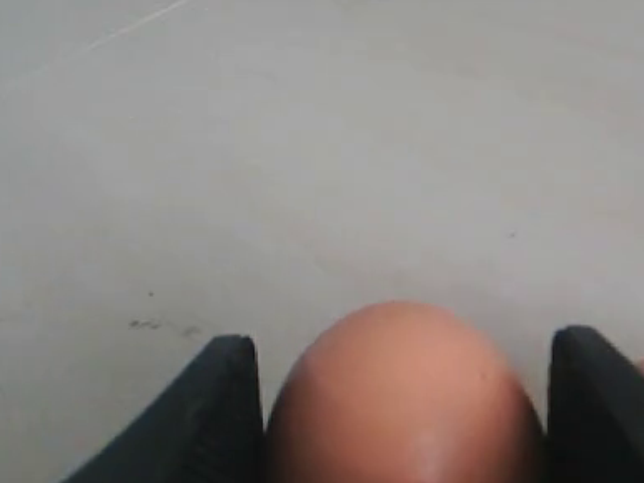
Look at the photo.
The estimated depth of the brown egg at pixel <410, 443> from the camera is 11 cm.
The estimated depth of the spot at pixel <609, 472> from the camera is 9 cm.
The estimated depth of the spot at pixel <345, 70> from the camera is 46 cm.
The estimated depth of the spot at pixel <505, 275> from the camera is 29 cm.
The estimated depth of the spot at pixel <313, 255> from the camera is 34 cm.
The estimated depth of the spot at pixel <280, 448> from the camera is 12 cm.
